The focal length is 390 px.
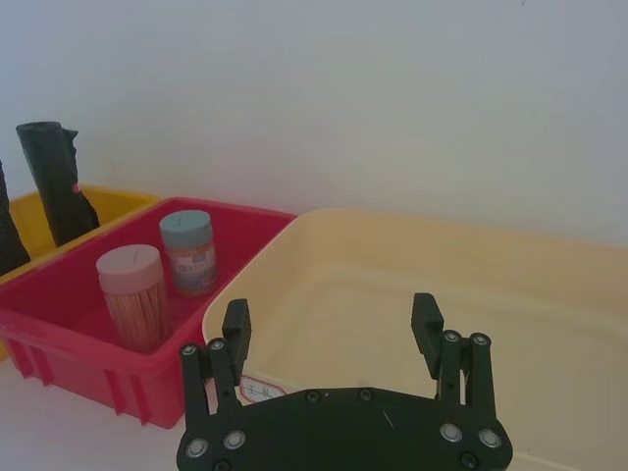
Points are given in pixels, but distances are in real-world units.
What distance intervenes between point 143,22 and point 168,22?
0.108 feet

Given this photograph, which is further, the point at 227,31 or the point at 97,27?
the point at 97,27

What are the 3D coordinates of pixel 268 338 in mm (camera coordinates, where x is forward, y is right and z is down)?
(349, -43, 93)

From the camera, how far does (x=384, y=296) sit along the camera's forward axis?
39.9cm

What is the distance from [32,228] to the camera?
0.487 meters

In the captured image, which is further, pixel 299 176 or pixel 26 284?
pixel 299 176

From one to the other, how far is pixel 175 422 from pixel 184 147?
327 millimetres

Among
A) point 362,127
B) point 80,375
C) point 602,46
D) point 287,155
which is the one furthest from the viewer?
point 287,155

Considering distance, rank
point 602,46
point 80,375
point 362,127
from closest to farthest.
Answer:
point 80,375 < point 602,46 < point 362,127

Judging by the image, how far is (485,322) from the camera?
0.362 metres

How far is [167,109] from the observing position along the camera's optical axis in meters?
0.467

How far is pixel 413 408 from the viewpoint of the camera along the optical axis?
0.111 metres

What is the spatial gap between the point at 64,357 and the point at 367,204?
0.311 metres

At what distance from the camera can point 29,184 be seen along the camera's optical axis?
60.0 cm

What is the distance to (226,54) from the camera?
415mm

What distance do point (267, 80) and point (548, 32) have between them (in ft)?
0.862

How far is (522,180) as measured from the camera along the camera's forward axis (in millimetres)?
367

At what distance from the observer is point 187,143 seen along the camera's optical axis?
1.570 feet

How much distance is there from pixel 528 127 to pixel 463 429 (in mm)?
325

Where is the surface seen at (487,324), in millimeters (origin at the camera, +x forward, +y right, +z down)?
(360, 161, 84)

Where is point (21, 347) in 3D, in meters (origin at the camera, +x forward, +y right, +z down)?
(0.287, -0.222, 0.085)

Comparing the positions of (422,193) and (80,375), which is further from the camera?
(422,193)

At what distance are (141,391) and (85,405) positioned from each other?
0.250ft
